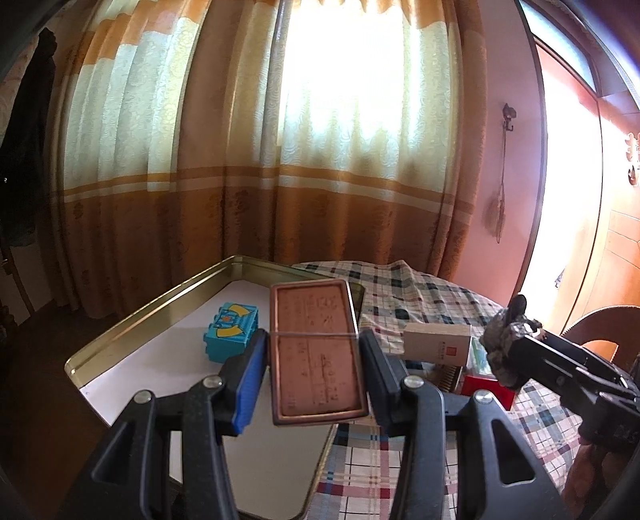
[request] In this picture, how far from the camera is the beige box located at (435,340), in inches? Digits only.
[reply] 9.0
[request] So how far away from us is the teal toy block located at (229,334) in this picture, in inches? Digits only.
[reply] 8.2
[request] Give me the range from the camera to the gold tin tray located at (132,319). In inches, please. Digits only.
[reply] 7.0
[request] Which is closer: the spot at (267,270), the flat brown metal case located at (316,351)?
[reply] flat brown metal case located at (316,351)
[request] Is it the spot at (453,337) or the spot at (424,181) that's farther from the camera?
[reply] spot at (424,181)
